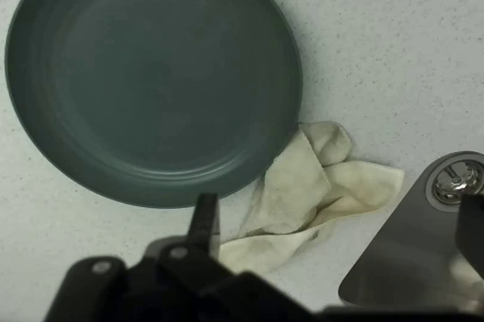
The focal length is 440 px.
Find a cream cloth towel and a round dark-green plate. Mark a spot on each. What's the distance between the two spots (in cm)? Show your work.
Cream cloth towel: at (317, 188), depth ≈ 42.6 cm
Round dark-green plate: at (154, 73), depth ≈ 40.4 cm
Difference across the image ≈ 18.7 cm
Depth difference = 42.6 − 40.4 = 2.2 cm
Distance = √(difference across the image² + depth difference²) = √(18.7² + 2.2²) = 18.8 cm
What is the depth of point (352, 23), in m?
0.39
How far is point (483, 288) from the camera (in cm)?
77.5
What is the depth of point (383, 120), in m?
0.45
